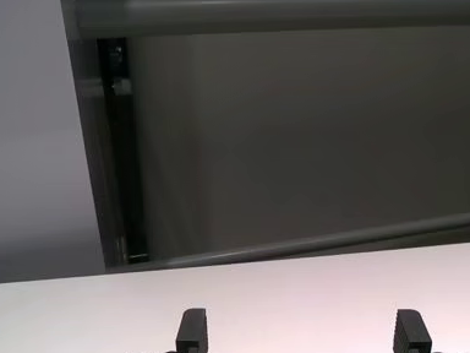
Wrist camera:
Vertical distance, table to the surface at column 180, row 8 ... 0.236 m
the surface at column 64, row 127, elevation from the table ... 0.128 m
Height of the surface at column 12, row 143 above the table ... 0.118 m
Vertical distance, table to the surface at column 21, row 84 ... 0.170 m
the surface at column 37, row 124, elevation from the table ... 0.133 m
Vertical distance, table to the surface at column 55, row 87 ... 0.166 m
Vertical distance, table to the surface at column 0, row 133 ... 0.127 m
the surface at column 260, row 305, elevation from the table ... 0.000 m
